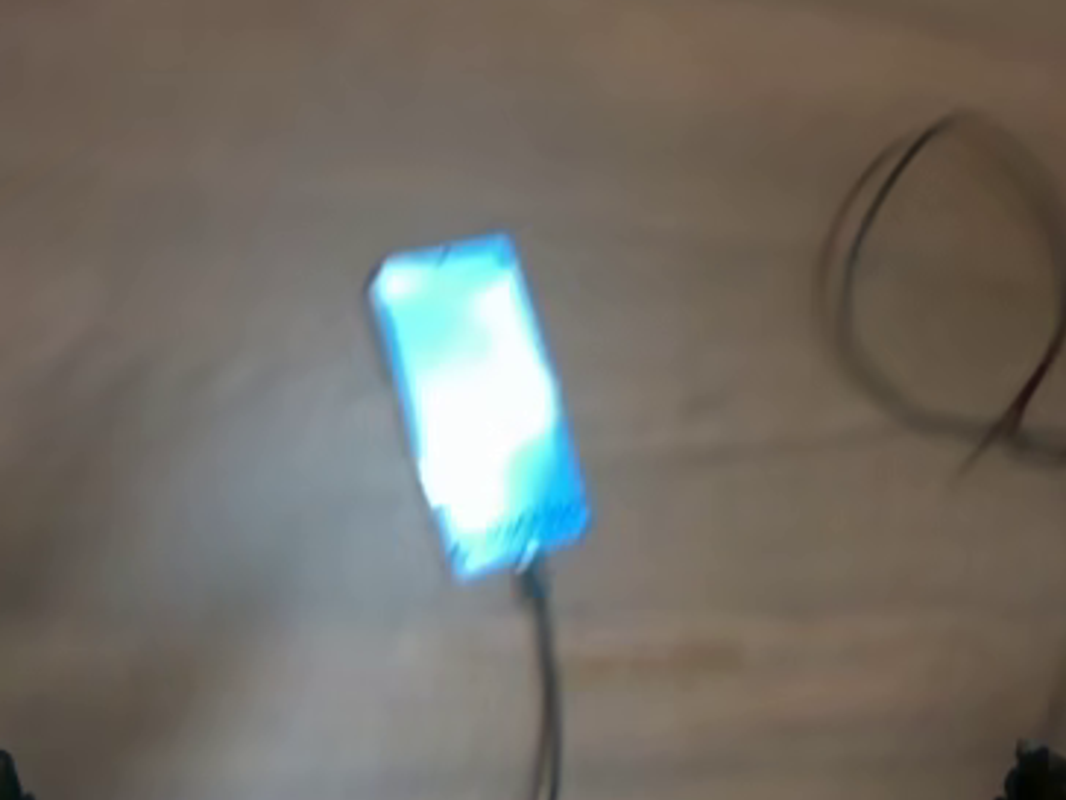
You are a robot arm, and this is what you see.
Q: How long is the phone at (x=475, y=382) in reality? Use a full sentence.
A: Based on the photo, the length of the phone at (x=475, y=382) is estimated at 16.4 cm.
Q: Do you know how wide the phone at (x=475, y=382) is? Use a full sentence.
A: In reality, the phone at (x=475, y=382) is 8.0 cm wide.
